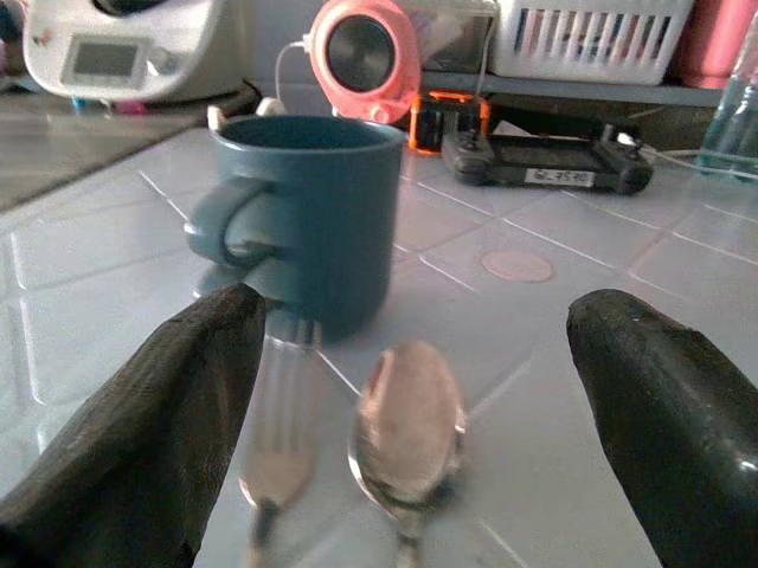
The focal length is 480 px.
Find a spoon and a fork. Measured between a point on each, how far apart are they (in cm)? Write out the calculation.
Spoon: at (409, 426), depth ≈ 16.3 cm
Fork: at (277, 472), depth ≈ 14.8 cm
Difference in the image plane ≈ 4.3 cm
Depth difference = 16.3 - 14.8 = 1.5 cm
Distance = sqrt(difference in the image plane^2 + depth difference^2) = sqrt(4.3^2 + 1.5^2) = 4.6 cm
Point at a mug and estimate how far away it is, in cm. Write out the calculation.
Pixel: (299, 215)
Edge pixels: (192, 213), (393, 234)
Size in pixels = sqrt((393 - 192)^2 + (234 - 213)^2) = 202 px
Actual size ≈ 7.9 cm
Distance = focal length * actual size / size in pixels = 480 * 7.9 / 202 = 18.8 cm
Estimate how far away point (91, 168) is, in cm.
44.4
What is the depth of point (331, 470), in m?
0.150
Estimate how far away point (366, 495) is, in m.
0.143
